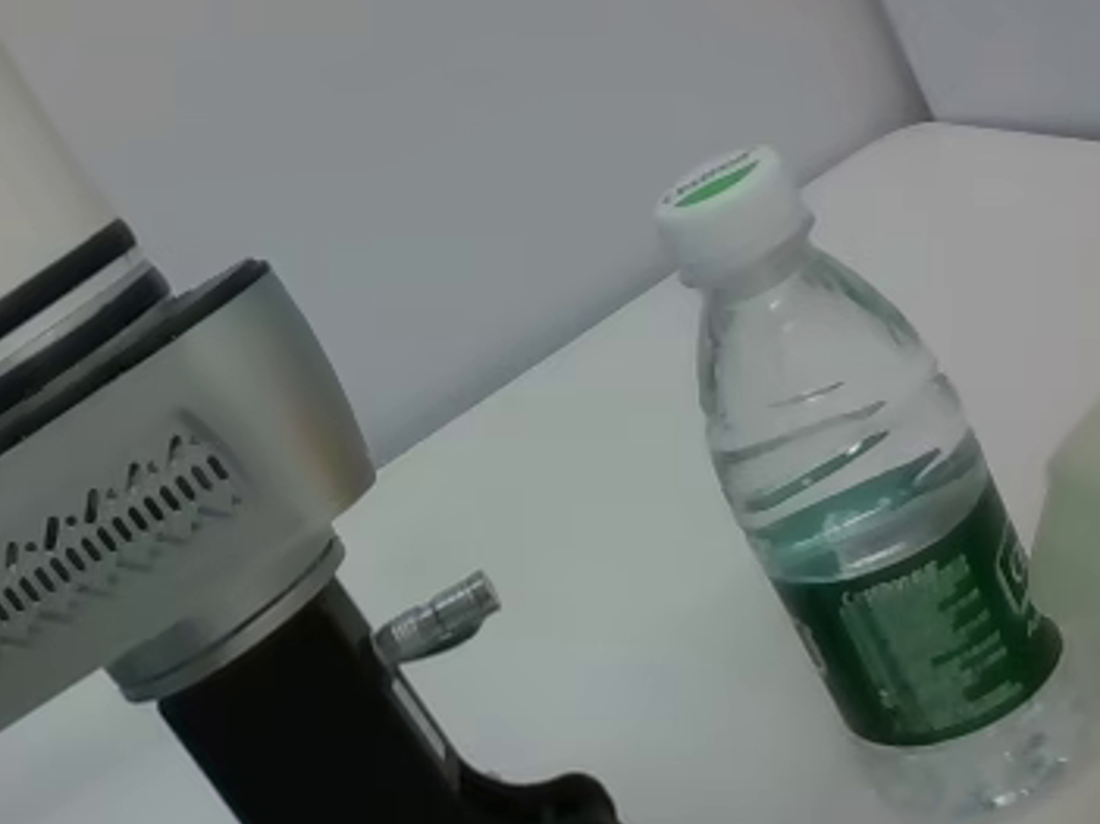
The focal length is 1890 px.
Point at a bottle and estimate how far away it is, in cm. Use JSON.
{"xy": [847, 455], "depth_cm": 44.1}
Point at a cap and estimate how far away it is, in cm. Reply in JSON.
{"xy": [734, 211], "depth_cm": 42.3}
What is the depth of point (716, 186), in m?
0.430
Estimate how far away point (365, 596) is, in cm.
78.5
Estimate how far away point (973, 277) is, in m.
0.743
